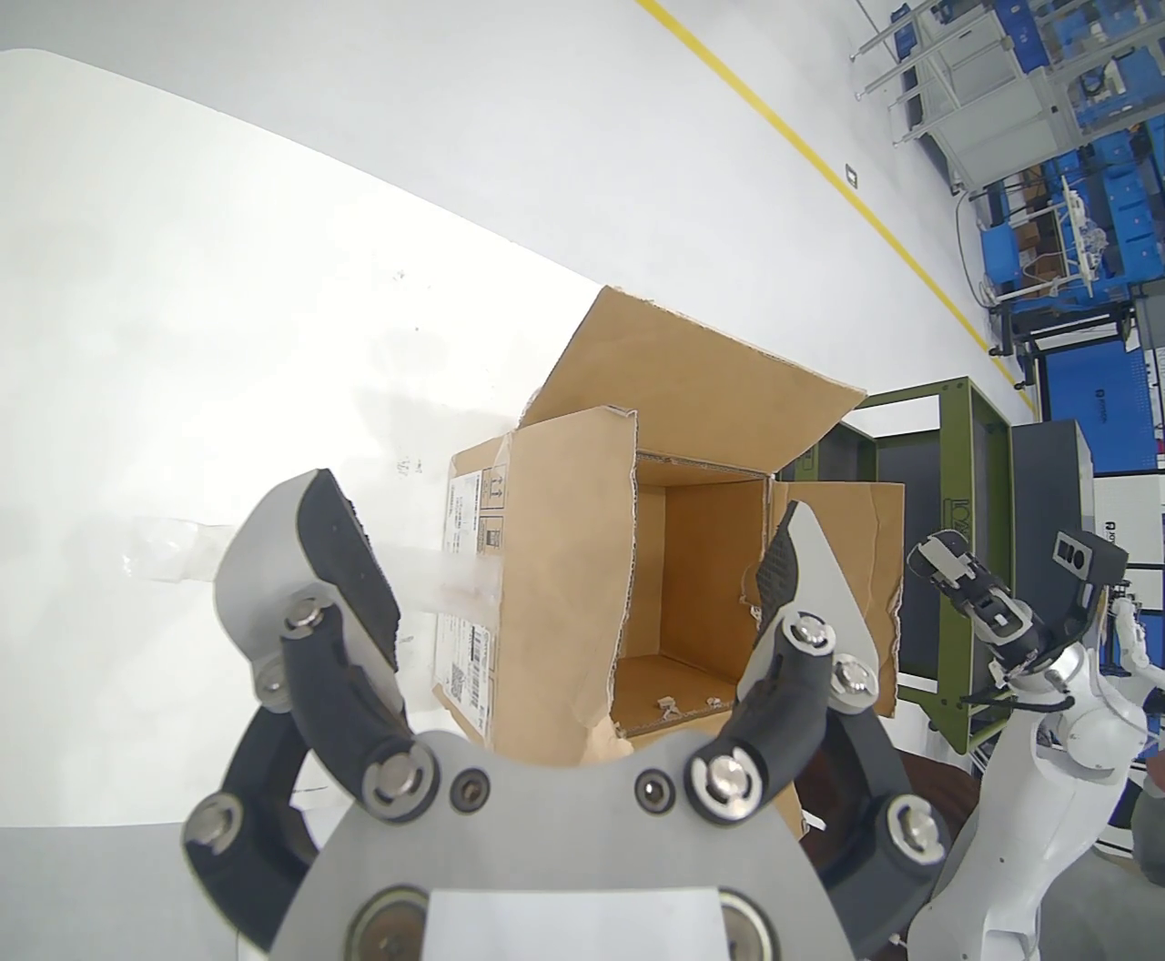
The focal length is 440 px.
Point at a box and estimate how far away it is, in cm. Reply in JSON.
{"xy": [624, 509], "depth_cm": 21.5}
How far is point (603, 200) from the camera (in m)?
1.386
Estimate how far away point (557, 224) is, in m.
1.284
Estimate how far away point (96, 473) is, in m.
0.301
